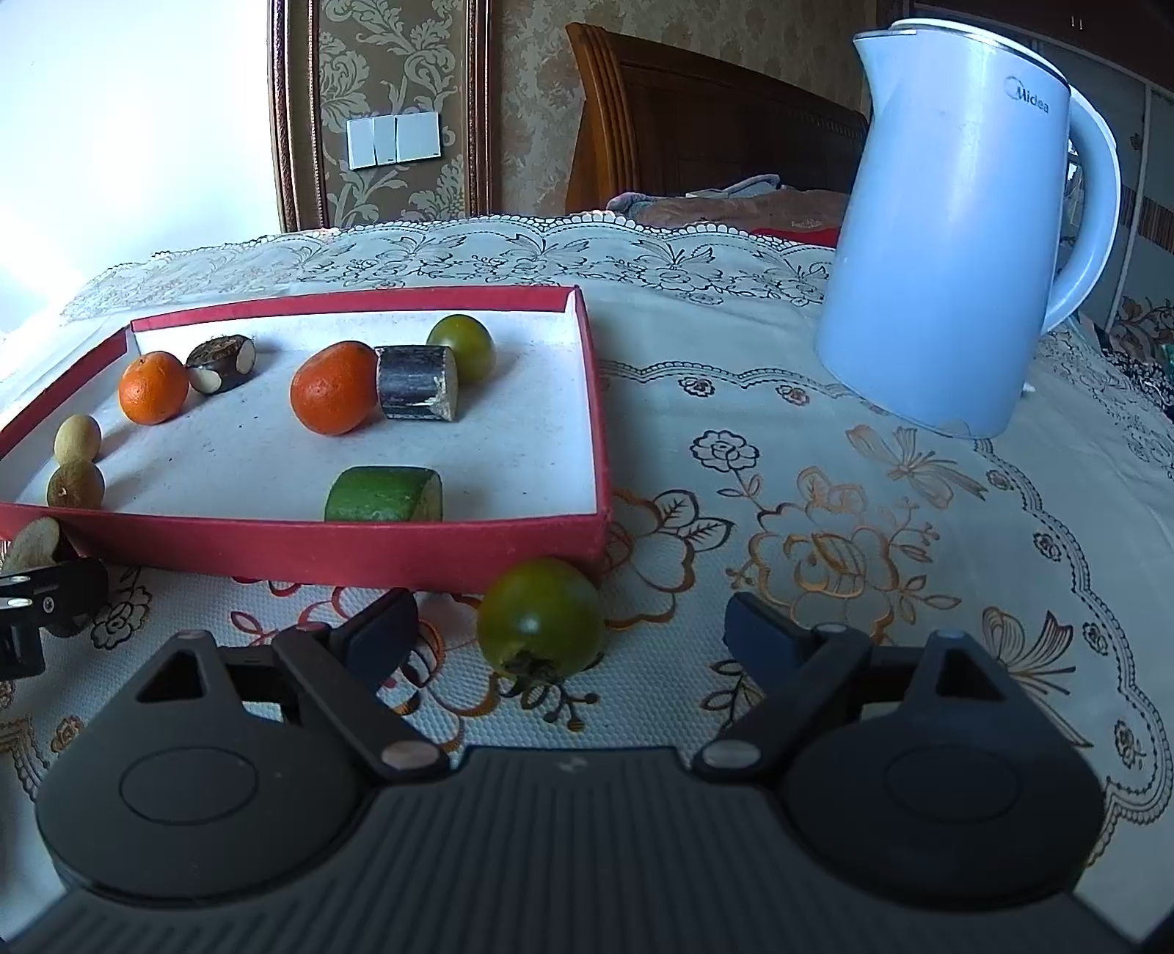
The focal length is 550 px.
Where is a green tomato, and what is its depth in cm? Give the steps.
Position in the image: (540, 621)
Edge pixels: (477, 620), (602, 620)
Apparent size = 602 - 477 = 125 px
Physical size ≈ 3.2 cm
Distance = focal length · physical size / apparent size = 550 · 3.2 / 125 = 14.1 cm
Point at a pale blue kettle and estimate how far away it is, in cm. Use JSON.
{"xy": [943, 293], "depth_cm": 22.8}
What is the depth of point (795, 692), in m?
0.068
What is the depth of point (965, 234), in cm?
20.8
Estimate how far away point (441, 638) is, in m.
0.154
